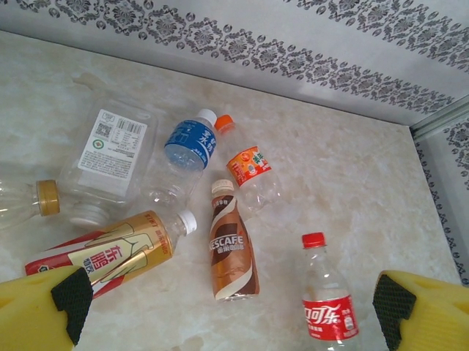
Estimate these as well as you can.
Operator: If a pan meant to centre the red-label bottle at 326,311 went the wrong way, which edge of the view would the red-label bottle at 326,311 drift toward, left or right?
a) right
b) left
Robot: a
Operator: Which side of the gold-and-red bottle at 111,252 is the gold-capped bottle at 26,201 not on, right or left?
a) left
b) right
Robot: b
Operator: If the photo is rotated 180 degrees, on which side of the brown nescafe bottle at 231,252 does the red-label bottle at 326,311 appear, right or left?
a) right
b) left
Robot: b
Operator: Suppose the gold-and-red bottle at 111,252 stays put and the gold-capped bottle at 26,201 gets nudged toward it. Seen from the camera, does the gold-capped bottle at 26,201 slide left or right?
a) left
b) right
Robot: b
Operator: After giving the photo a quarter turn to the right, is the gripper below or above the blue-label bottle at 189,142?
a) above
b) below
Robot: b
